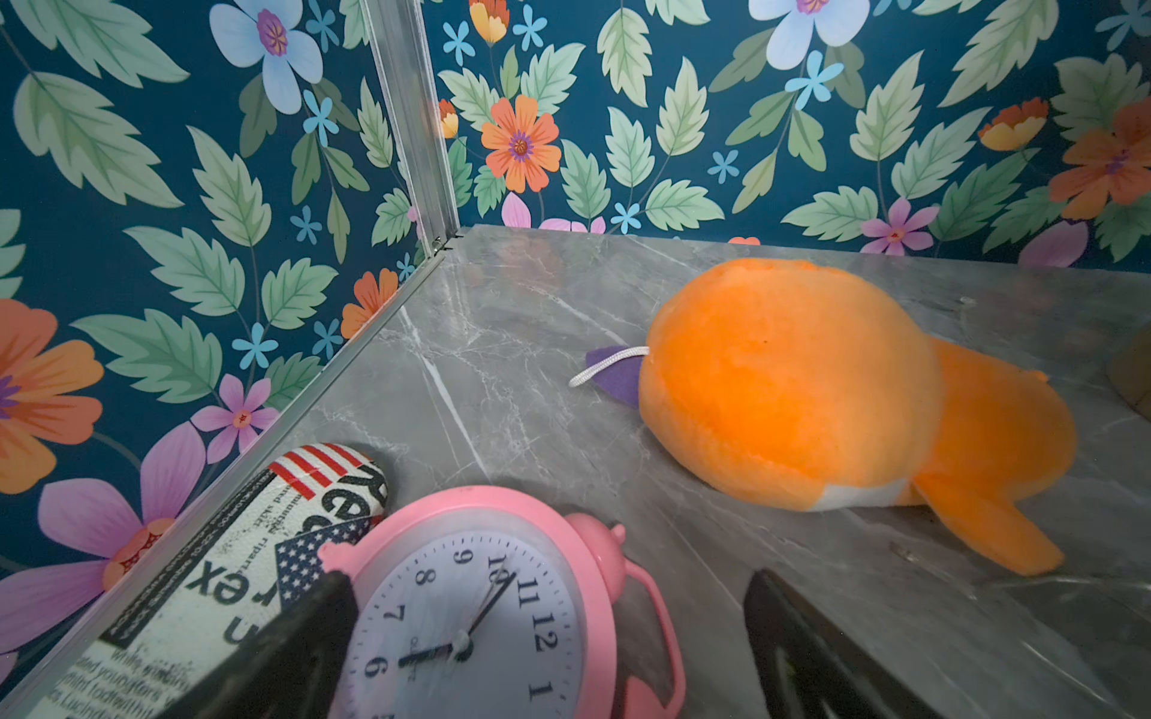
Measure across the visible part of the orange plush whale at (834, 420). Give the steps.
Actual size ≈ 9.1 cm
Edge pixels: (811, 510), (871, 284)
Size in pixels = √((871 − 811)² + (510 − 284)²) = 234 px
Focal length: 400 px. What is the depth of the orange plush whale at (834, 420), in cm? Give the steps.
Depth = focal length × actual size / size in pixels = 400 × 9.1 / 234 = 15.6 cm
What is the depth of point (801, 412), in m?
0.146
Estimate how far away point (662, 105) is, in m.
0.368
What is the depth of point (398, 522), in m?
0.165
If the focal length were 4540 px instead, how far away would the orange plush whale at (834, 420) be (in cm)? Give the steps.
Depth = focal length × actual size / size in pixels = 4540 × 9.1 / 234 = 176.6 cm
